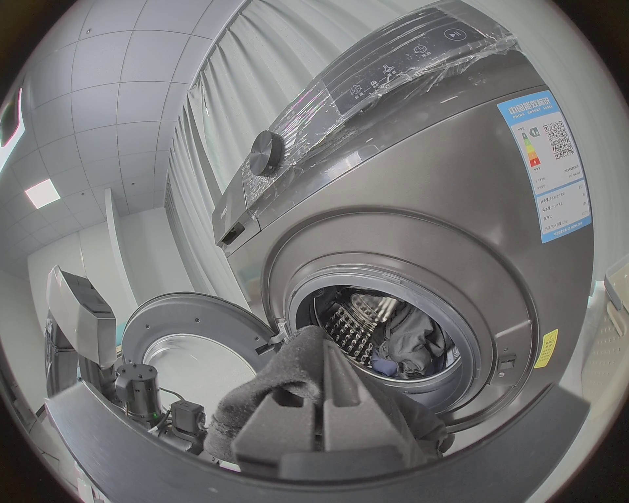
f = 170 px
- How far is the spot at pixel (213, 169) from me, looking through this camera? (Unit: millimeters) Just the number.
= 1254
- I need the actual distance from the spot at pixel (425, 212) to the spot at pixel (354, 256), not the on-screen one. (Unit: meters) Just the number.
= 0.092
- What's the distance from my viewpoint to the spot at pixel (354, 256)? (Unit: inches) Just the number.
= 7.7
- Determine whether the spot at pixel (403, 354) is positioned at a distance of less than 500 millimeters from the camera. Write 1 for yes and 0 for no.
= 1
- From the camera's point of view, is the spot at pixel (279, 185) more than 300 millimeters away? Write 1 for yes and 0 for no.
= 0
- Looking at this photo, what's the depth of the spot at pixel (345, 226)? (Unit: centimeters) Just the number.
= 18.5
